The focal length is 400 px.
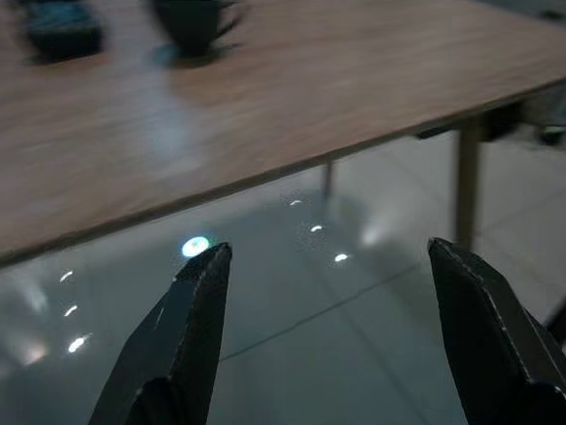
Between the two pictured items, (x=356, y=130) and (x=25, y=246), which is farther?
(x=356, y=130)

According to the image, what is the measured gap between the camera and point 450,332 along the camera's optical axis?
0.303 feet

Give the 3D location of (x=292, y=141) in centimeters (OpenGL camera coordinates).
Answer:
(0.8, 5.4, -31.2)

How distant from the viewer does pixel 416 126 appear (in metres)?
0.340

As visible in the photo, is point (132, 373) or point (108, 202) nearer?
point (132, 373)

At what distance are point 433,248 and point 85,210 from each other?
0.728 ft

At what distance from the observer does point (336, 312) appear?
1054 millimetres

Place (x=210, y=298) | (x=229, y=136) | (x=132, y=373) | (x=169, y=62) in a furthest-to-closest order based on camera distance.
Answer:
(x=169, y=62) > (x=229, y=136) > (x=210, y=298) > (x=132, y=373)

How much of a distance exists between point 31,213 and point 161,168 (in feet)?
0.272

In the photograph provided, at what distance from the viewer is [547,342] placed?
0.229 ft

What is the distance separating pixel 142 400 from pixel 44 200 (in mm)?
241

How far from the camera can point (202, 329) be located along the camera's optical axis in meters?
0.083

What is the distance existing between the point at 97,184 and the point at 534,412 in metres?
0.273

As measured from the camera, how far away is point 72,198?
0.265 meters

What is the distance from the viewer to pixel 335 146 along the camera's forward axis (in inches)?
12.14

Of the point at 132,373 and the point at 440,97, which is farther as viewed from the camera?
the point at 440,97

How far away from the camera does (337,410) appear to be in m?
0.841

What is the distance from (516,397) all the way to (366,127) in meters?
0.286

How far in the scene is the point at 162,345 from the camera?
2.82 inches

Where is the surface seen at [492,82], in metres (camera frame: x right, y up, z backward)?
(0.215, 0.133, -0.403)

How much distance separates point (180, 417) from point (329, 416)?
85.8 centimetres

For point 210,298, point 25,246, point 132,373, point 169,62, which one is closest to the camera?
point 132,373

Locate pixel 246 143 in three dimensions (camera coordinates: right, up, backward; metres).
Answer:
(-0.027, 0.053, -0.311)
